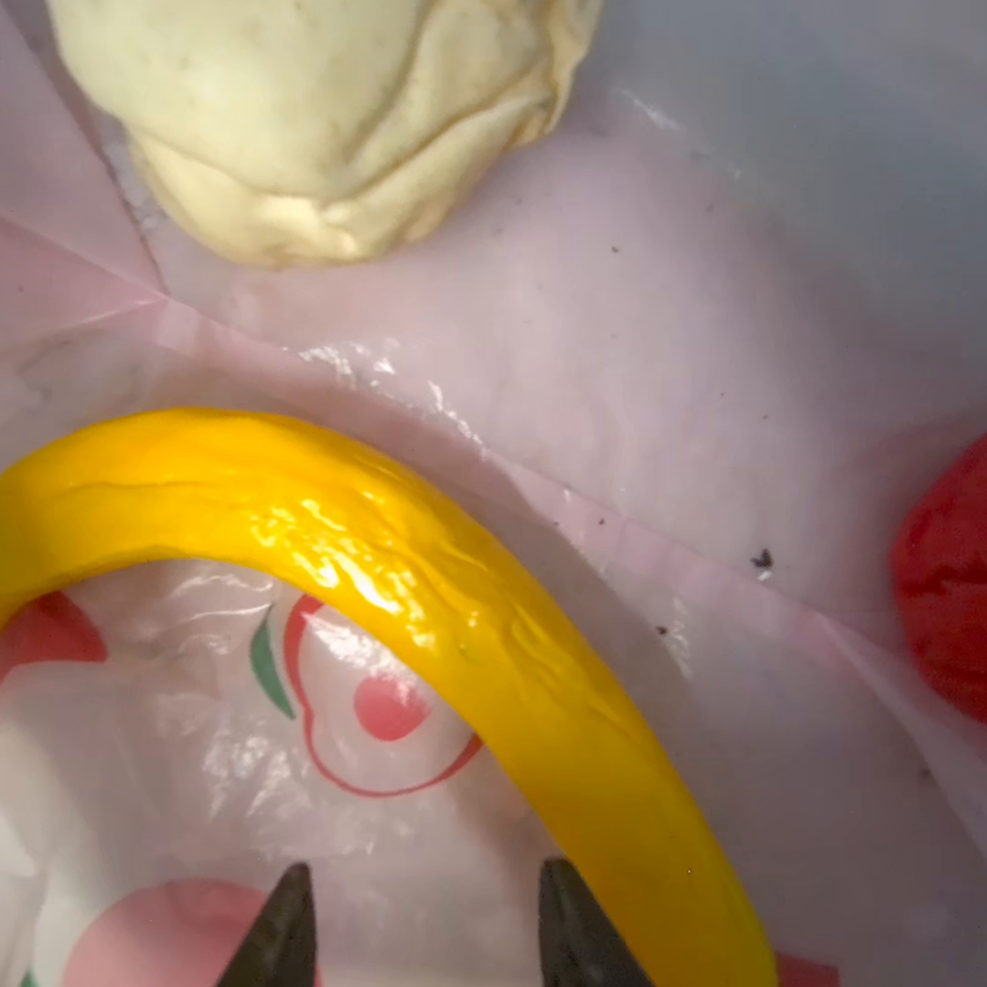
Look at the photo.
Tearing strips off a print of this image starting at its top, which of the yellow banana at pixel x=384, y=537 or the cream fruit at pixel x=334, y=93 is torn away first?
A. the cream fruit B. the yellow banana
A. the cream fruit

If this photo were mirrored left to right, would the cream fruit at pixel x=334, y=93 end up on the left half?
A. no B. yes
A. no

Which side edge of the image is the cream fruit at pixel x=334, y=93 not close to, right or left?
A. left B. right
B. right

